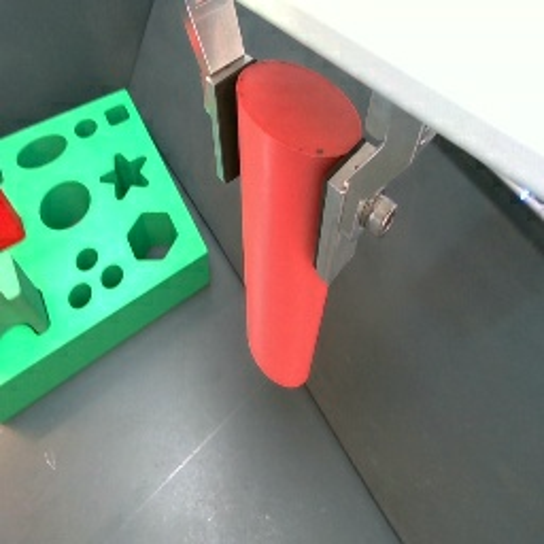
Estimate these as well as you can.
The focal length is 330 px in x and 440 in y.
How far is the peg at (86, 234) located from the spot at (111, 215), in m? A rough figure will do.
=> 0.03m
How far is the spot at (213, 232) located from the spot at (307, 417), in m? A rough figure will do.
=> 0.20m
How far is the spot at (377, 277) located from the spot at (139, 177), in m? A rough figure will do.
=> 0.29m
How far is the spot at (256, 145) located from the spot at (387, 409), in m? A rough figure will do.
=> 0.25m
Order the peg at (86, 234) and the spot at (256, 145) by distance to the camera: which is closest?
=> the spot at (256, 145)
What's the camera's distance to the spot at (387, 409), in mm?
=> 303mm
